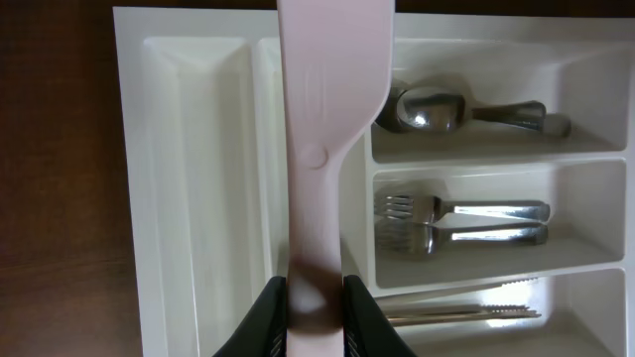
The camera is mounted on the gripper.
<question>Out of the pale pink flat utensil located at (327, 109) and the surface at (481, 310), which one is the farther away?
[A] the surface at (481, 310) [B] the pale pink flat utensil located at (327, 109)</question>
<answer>A</answer>
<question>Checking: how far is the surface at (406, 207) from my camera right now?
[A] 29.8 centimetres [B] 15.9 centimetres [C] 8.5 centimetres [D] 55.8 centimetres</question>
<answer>A</answer>
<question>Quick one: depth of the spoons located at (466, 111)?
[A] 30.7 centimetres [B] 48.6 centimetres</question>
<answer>A</answer>
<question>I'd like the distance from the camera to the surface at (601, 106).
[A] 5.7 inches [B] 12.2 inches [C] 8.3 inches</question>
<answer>B</answer>
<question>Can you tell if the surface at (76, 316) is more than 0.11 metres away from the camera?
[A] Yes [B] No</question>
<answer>A</answer>
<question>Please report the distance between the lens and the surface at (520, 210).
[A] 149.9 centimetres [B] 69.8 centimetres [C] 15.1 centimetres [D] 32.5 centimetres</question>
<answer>D</answer>
